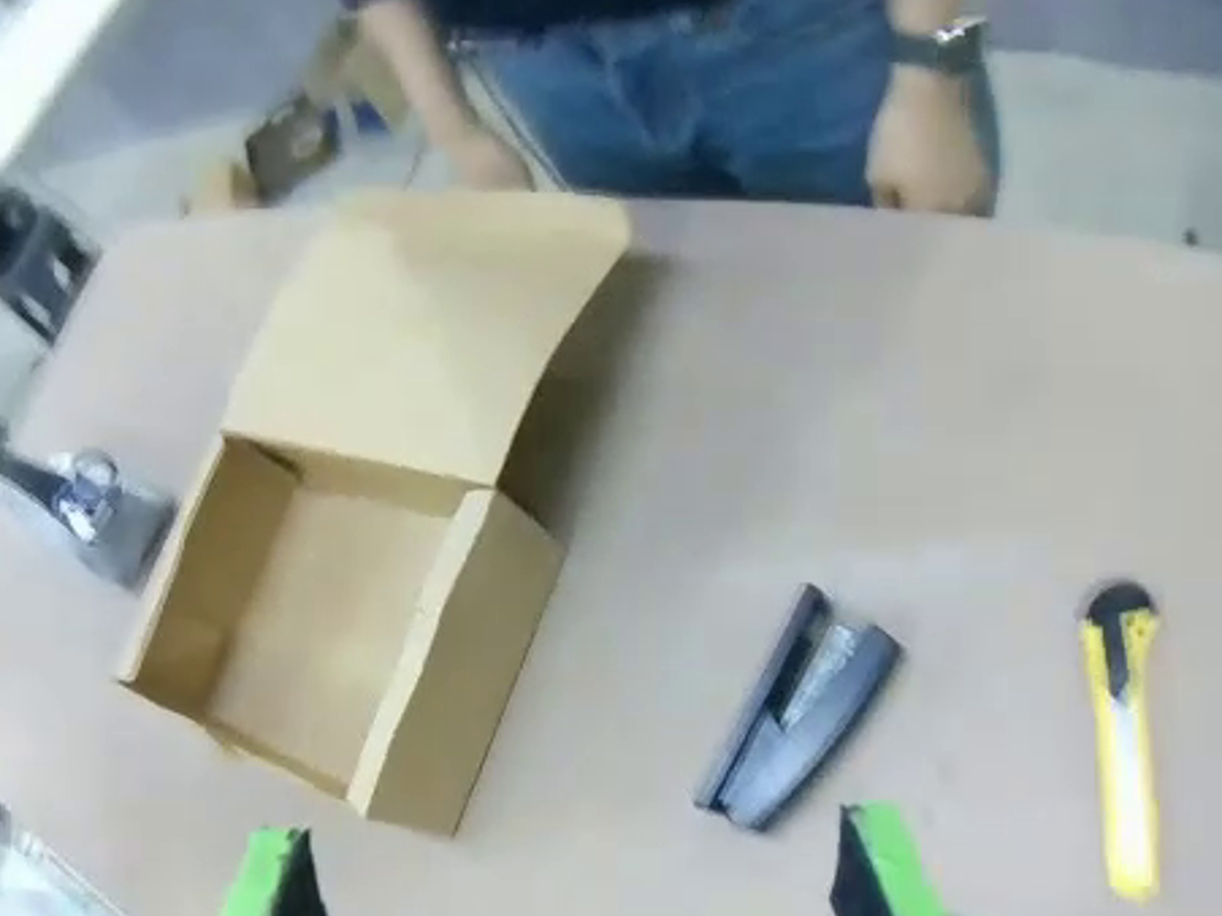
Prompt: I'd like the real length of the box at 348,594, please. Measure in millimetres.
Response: 394 millimetres

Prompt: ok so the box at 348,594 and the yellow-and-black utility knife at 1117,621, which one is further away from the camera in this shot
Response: the box

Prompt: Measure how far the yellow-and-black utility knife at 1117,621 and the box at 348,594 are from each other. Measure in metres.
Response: 0.459 metres

